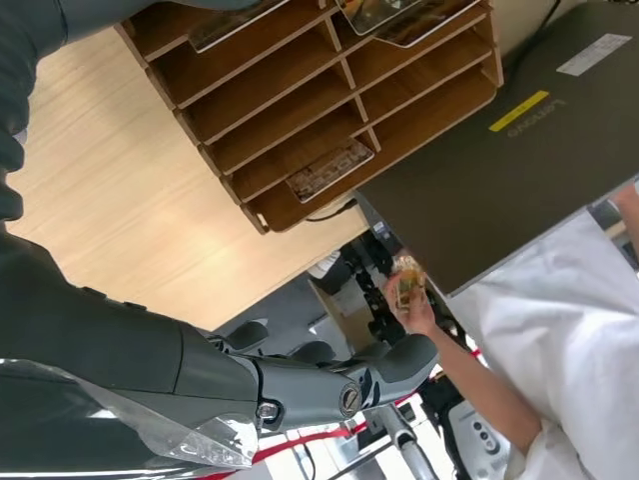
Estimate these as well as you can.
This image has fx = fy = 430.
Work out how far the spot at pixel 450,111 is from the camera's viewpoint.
The camera sees the spot at pixel 450,111 at a depth of 31.7cm.

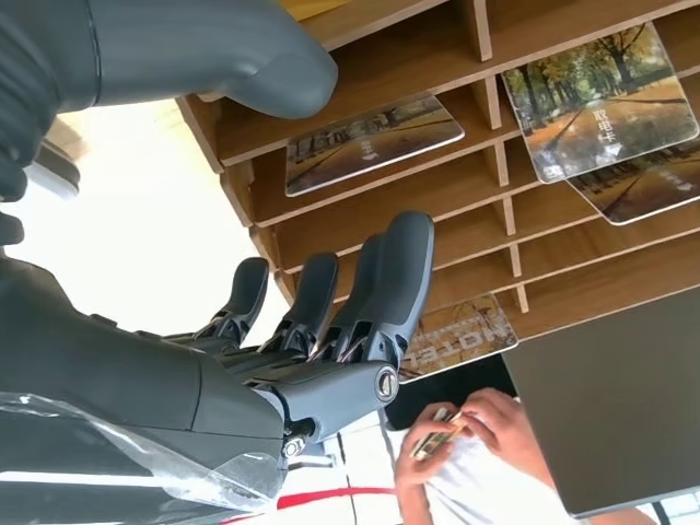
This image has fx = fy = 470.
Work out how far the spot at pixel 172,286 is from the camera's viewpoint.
The camera sees the spot at pixel 172,286 at a depth of 39.6cm.

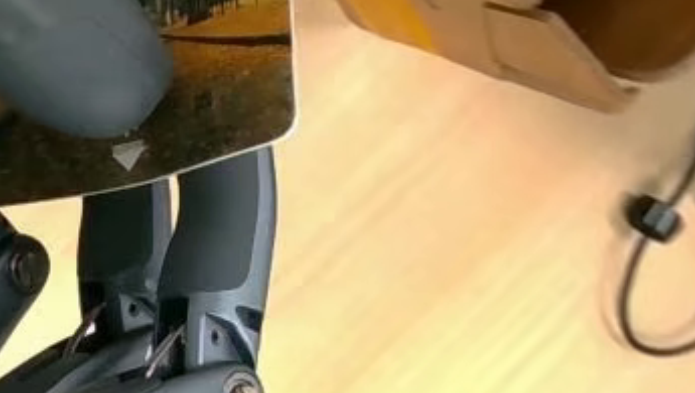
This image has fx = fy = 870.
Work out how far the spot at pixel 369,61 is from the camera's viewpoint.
The camera sees the spot at pixel 369,61 at a depth of 36.1cm.

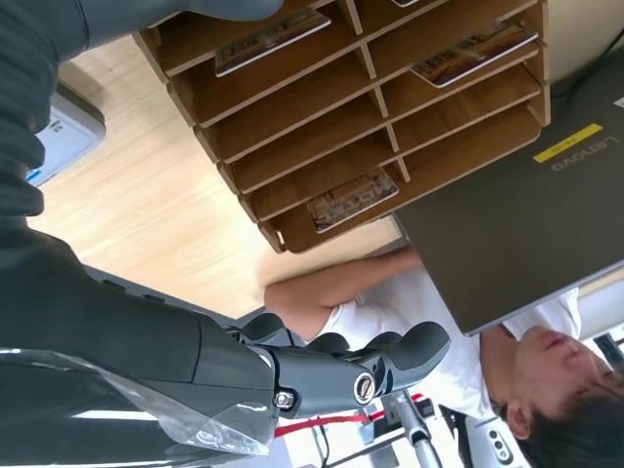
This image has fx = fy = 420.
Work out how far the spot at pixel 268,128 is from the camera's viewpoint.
The camera sees the spot at pixel 268,128 at a depth of 24.9cm.

